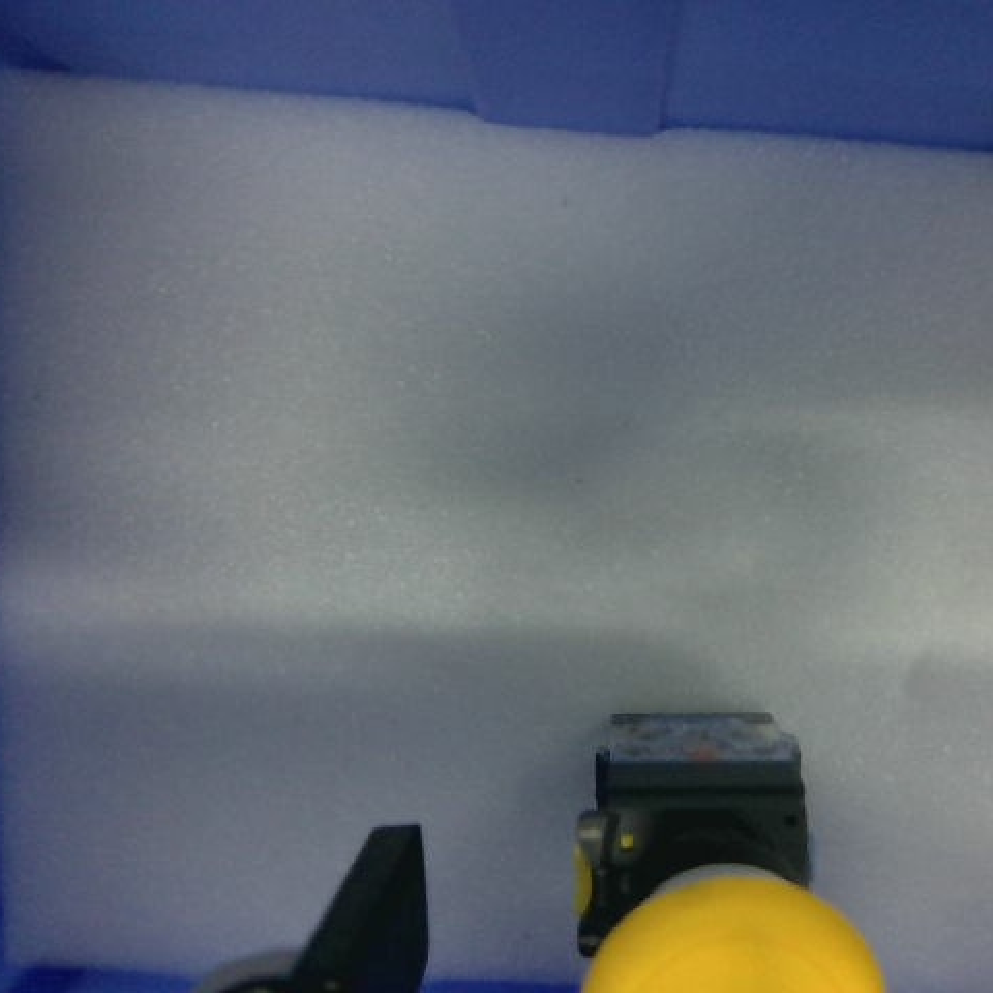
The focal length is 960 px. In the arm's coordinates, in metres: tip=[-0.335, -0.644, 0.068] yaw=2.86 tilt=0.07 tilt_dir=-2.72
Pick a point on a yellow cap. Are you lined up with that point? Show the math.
Yellow cap: pixel (718, 936)
Where the gripper would land: (708, 843)
Offset right in the image ≈ -0.003 m
Offset up in the image ≈ -0.002 m
Image right, in the arm's axes = (cos(yaw), sin(yaw)) = (cos(2.86), sin(2.86)) = (-0.961, 0.278)
Image up, in the arm's axes = (-sin(yaw), cos(yaw)) = (-0.278, -0.961)
Move = offset right * image right + offset up * image up = -0.003 * (-0.961, 0.278) + (-0.002) * (-0.278, -0.961) = (0.003, 0.001) m
Goal = tip + move = (-0.335, -0.644) + (0.003, 0.001) = (-0.332, -0.643) m
Distance to move = sqrt(0.003^2 + 0.001^2) = 0.003 m
Lined up (within 0.02 m)? 0.003 < 0.02, so yes
